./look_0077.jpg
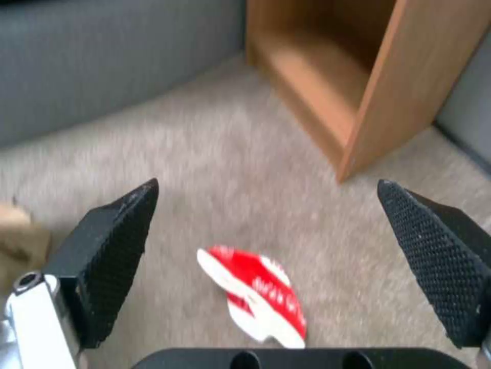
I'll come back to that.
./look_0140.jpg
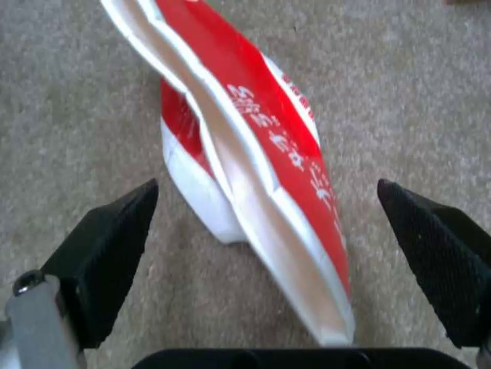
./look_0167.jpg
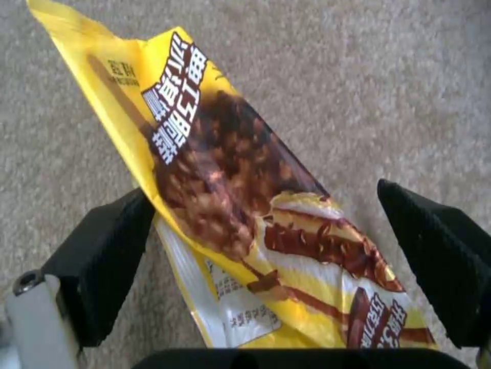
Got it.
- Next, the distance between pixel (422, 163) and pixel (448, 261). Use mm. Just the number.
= 83
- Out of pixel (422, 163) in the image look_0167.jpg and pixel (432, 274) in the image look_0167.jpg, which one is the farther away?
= pixel (422, 163) in the image look_0167.jpg
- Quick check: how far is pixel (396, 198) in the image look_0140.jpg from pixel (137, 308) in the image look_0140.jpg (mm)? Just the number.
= 139
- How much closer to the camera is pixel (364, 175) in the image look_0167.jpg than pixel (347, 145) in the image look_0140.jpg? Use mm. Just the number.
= 43
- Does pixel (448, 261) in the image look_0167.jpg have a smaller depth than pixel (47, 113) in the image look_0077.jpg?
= Yes
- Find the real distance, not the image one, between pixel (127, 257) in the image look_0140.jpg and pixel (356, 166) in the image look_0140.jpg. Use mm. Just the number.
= 161
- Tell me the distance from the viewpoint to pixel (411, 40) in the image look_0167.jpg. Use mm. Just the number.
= 163
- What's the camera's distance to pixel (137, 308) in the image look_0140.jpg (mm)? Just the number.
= 141
